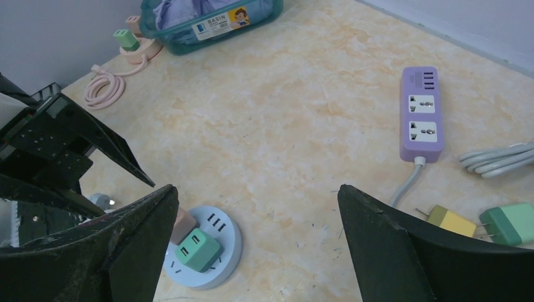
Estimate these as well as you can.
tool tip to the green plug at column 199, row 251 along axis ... 4 cm
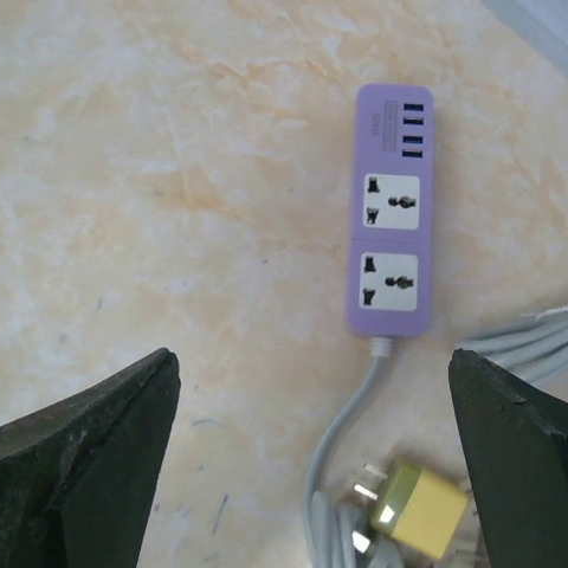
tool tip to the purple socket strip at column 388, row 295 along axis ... 11 cm
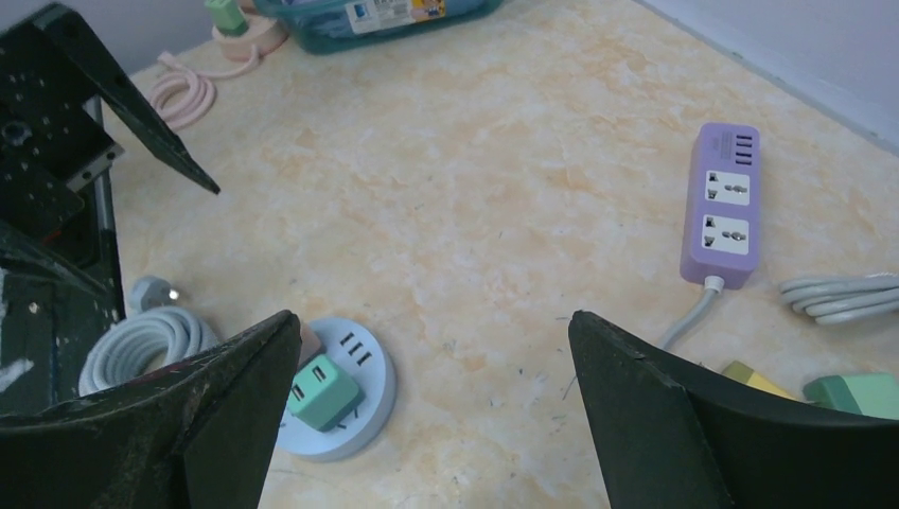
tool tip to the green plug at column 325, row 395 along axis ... 5 cm
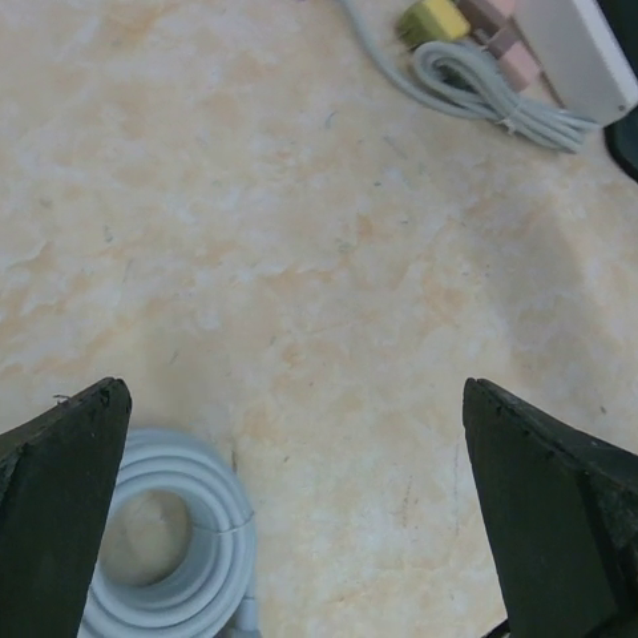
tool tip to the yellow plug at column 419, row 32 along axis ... 39 cm
